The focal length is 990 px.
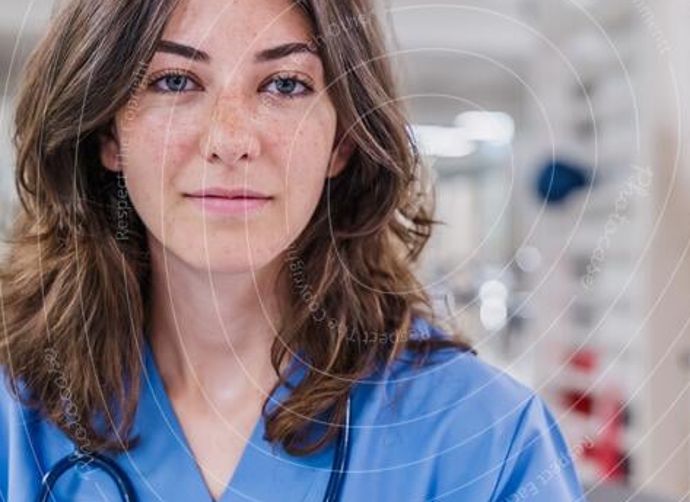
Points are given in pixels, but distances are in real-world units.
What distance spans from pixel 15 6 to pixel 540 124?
1.71 ft

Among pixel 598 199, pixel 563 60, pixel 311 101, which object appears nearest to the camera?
pixel 311 101

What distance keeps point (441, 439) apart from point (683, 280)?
2.48ft

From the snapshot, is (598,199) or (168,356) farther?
(598,199)

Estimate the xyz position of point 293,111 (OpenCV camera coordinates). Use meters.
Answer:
(-0.03, -0.09, 0.61)

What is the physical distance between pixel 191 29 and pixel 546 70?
507mm

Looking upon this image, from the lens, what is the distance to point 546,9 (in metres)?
1.05

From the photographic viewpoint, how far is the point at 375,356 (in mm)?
667

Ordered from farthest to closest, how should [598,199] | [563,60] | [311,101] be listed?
[598,199], [563,60], [311,101]

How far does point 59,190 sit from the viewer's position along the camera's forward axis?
0.66 metres

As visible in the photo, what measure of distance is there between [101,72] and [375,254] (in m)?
0.22

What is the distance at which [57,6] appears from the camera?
0.66m

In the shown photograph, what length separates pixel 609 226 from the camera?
4.13 feet

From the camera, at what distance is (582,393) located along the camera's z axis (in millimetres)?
1516

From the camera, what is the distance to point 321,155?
24.8 inches

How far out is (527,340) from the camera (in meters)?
0.96

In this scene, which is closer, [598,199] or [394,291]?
[394,291]

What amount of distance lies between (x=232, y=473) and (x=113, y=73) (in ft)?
0.87

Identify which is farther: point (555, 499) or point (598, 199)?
point (598, 199)

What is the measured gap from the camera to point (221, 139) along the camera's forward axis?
61cm

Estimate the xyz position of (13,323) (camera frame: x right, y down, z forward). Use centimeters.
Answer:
(-22, 5, 69)

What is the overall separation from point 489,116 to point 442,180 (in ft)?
0.26

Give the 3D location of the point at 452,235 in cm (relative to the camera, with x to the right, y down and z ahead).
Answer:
(8, -1, 75)
